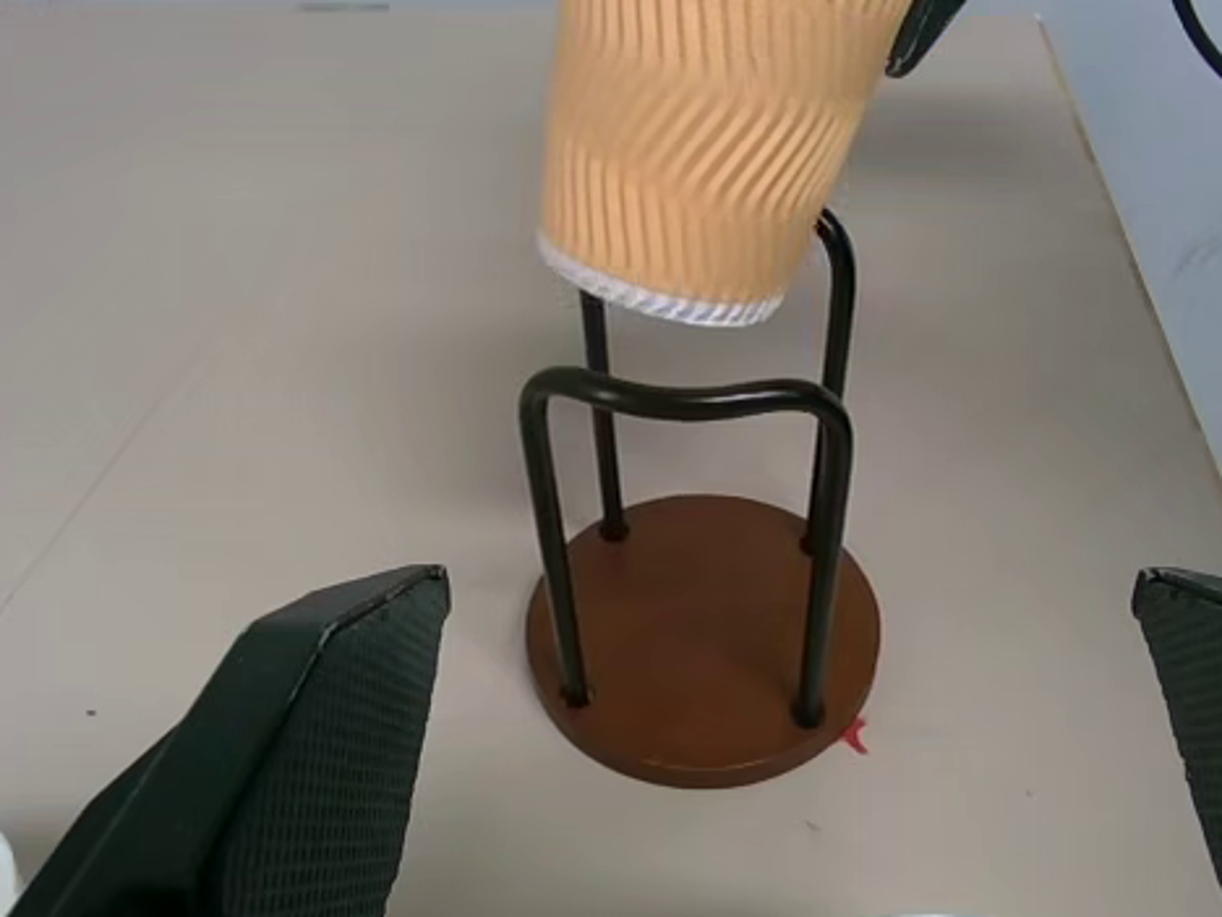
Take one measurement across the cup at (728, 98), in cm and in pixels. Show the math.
Physical size ≈ 6.1 cm
Endpoints: (555, 83), (861, 111)
Apparent size = √((861 - 555)² + (111 - 83)²) = 307 px
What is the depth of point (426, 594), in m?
0.099
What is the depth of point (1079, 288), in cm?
42.9
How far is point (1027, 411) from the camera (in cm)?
37.6
